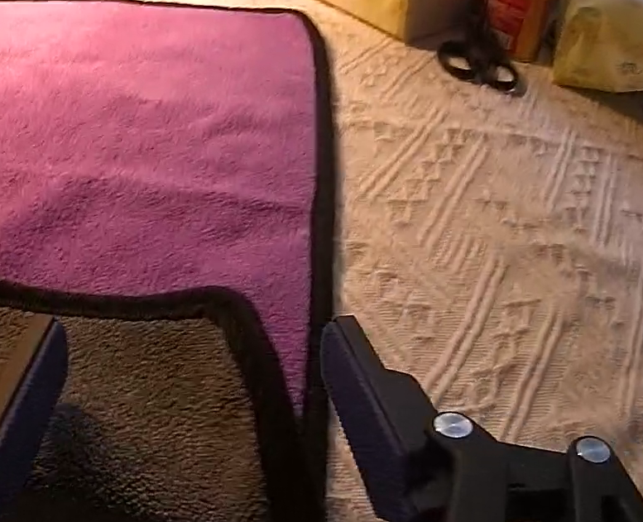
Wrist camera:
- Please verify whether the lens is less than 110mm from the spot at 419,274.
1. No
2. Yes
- 1
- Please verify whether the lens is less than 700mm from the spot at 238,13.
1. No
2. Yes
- 2
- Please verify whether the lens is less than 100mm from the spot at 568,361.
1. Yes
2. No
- 2
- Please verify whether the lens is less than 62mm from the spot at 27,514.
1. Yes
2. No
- 2
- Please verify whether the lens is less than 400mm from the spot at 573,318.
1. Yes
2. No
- 1
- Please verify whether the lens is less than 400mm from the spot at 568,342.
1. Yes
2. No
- 1
